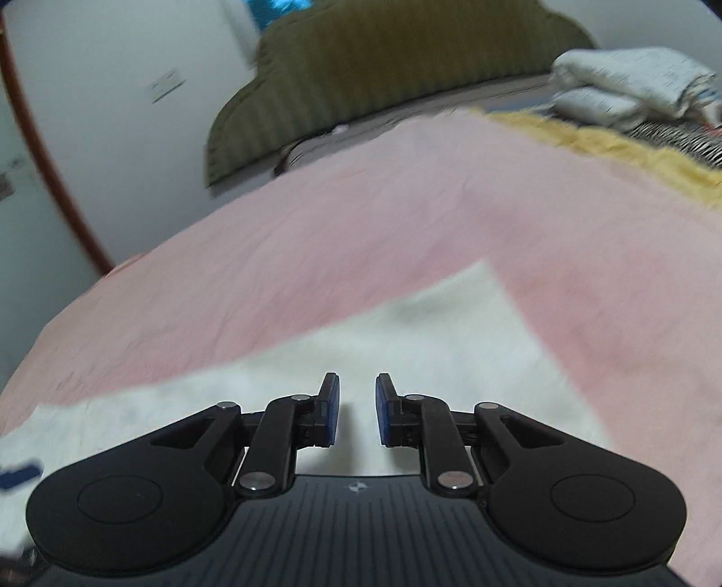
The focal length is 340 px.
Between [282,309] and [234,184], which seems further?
[234,184]

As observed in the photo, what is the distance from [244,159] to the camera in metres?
1.252

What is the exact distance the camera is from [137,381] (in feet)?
0.930

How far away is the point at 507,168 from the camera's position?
0.334 m

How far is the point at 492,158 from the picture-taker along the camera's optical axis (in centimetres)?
36.8

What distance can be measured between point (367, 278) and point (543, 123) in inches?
17.89

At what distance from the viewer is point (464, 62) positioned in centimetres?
107.6

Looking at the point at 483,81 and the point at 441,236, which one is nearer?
the point at 441,236

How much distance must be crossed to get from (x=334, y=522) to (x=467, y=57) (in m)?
1.536

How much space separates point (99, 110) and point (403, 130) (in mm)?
1430

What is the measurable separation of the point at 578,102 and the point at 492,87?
0.732 meters

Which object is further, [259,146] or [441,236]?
[259,146]

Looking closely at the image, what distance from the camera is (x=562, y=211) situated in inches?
9.52

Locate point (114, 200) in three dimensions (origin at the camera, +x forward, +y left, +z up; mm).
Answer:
(1254, 1175, 509)

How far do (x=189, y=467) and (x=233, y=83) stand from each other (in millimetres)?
1476

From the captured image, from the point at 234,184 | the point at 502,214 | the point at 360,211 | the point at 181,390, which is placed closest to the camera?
the point at 181,390

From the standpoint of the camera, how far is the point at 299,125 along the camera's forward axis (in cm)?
120.1

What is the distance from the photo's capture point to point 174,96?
106.4 cm

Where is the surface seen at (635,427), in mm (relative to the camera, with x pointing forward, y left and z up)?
(107, -125, -55)

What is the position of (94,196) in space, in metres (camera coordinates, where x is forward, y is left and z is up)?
(1.211, 1.298, 0.538)

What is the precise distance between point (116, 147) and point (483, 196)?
1.598 meters

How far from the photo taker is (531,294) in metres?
0.191

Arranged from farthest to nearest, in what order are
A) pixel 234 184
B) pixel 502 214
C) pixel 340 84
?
1. pixel 234 184
2. pixel 340 84
3. pixel 502 214
